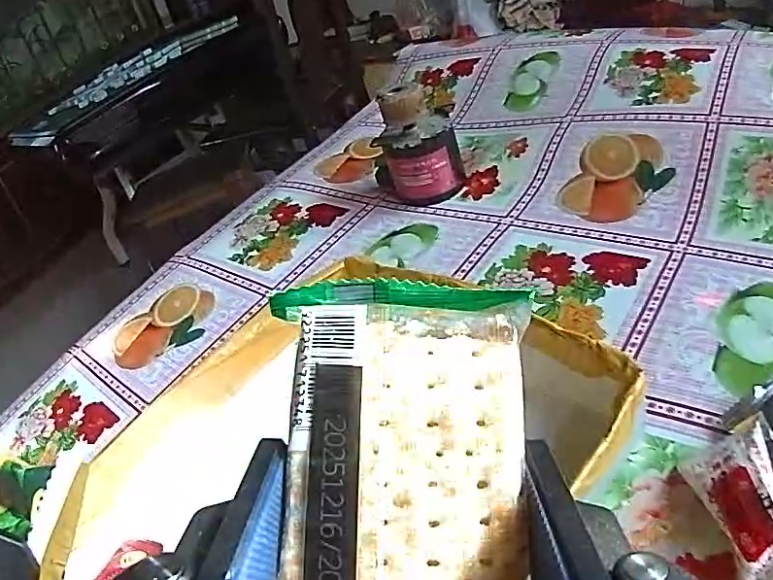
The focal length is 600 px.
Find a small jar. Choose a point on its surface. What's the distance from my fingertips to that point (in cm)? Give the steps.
Where the fingertips would meet: pixel (408, 463), depth ≈ 12.9 cm
Small jar: pixel (422, 165), depth ≈ 43.0 cm
Ahead = object depth - fingertip depth = 43.0 - 12.9 = 30.1 cm
Right of the fingertips ≈ 1.3 cm
Down from the fingertips ≈ -13.4 cm
Distance = sqrt(ahead^2 + right^2 + down^2) = sqrt(30.1^2 + 1.3^2 + (-13.4)^2) = 33.0 cm
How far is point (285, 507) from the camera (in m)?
0.102
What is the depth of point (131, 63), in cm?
184.0
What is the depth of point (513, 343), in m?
0.123
